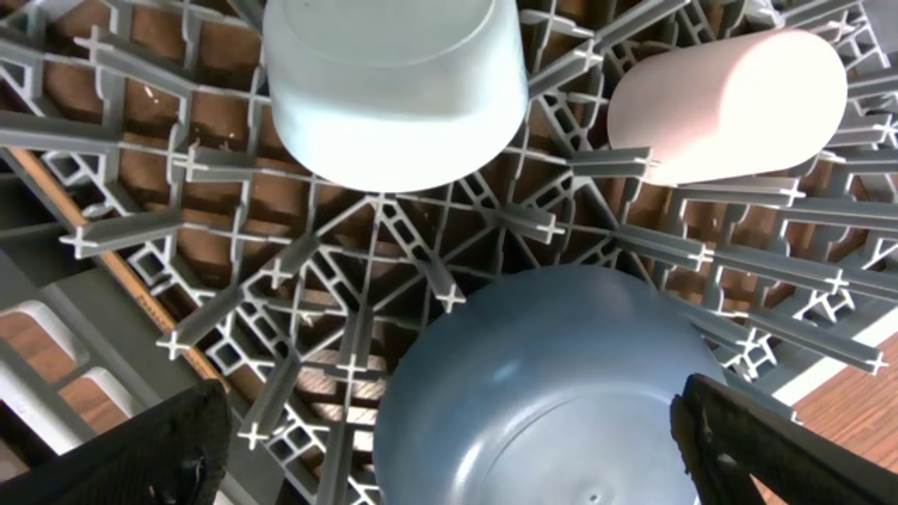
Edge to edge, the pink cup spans 6.1cm.
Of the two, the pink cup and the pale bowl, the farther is the pink cup.
